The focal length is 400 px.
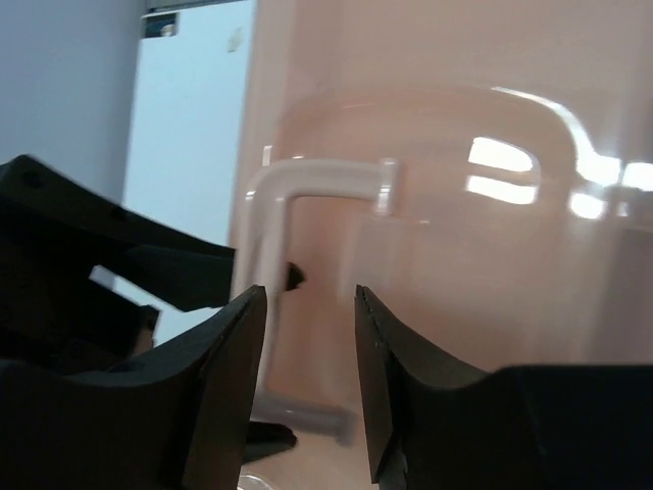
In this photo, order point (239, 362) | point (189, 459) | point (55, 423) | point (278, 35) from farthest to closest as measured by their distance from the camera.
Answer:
point (278, 35) → point (239, 362) → point (189, 459) → point (55, 423)

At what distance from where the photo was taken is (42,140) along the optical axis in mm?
649

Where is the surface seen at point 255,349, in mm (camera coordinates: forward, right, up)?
(131, -23, -32)

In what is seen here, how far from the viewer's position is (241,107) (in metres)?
0.53

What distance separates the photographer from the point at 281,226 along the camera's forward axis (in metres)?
0.16

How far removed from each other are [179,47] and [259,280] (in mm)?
598

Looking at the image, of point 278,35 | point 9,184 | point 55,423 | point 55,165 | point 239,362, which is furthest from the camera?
point 55,165

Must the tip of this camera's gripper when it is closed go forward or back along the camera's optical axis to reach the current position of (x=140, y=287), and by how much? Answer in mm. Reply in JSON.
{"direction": "forward", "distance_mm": 37}

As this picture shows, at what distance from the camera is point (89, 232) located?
6.17 inches

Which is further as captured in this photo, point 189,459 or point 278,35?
point 278,35

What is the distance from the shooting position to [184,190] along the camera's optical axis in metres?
0.62

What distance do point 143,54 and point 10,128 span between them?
0.24m

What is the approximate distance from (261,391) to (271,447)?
0.03 meters

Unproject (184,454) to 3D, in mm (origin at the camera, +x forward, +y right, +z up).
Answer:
(68, -24, -35)

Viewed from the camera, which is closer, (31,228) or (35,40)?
(31,228)

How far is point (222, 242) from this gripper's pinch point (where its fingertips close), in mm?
437

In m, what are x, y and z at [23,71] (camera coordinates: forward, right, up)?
(0.606, -0.464, 0.275)

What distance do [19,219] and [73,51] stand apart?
0.65m

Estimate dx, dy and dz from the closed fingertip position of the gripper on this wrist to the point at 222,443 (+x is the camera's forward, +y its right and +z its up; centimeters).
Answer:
(-5.7, -1.8, -2.8)

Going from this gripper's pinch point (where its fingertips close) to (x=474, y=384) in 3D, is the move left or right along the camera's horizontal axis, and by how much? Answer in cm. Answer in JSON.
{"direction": "right", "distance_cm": 2.2}

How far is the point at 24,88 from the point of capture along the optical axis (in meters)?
0.61

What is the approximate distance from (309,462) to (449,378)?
14.9 centimetres

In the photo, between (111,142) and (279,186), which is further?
(111,142)

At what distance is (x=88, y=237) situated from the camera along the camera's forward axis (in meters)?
0.16

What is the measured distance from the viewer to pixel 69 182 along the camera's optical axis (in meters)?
0.16

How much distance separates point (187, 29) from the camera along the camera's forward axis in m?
0.60

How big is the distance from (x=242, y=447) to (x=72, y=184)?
0.13m
